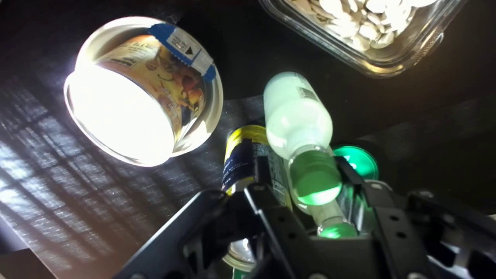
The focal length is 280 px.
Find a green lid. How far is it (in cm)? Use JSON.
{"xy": [314, 173], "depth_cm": 14.6}
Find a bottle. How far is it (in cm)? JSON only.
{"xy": [298, 121], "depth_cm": 18.0}
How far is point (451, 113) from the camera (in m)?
0.306
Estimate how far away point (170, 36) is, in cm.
18.5
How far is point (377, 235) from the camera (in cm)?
9.3
